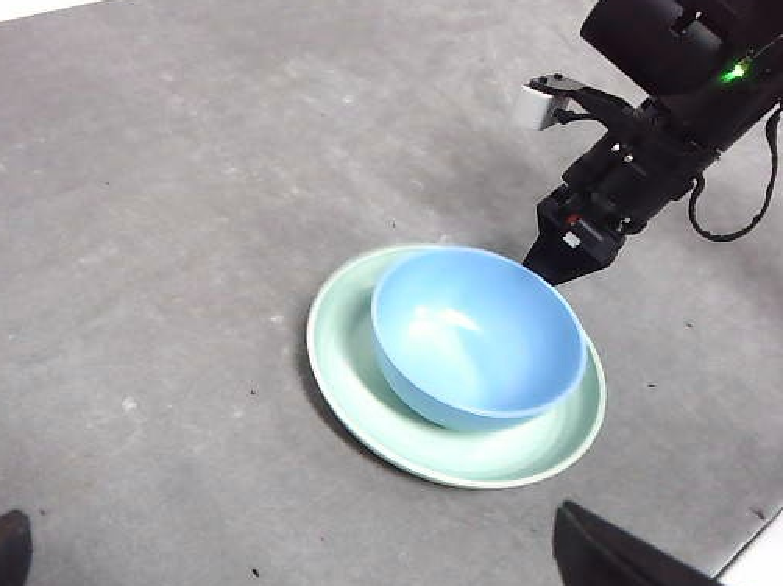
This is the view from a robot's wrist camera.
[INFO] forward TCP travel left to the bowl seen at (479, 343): 37 centimetres
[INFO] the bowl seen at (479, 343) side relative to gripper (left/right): right
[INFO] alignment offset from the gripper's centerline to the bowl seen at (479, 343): 13 centimetres right and 10 centimetres down
